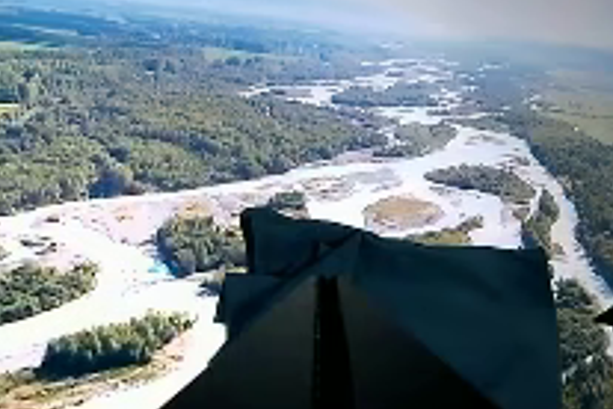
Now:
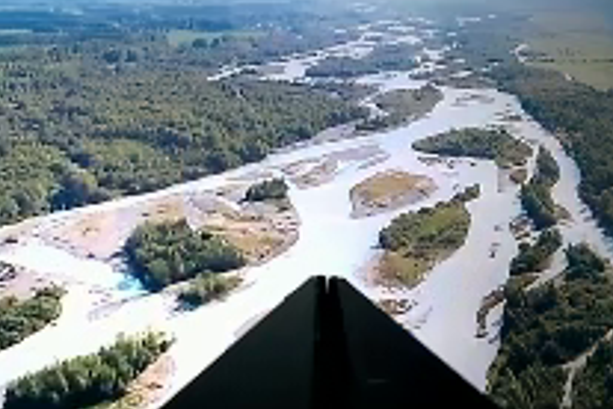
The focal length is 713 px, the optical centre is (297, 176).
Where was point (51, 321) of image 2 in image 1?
[87, 292]
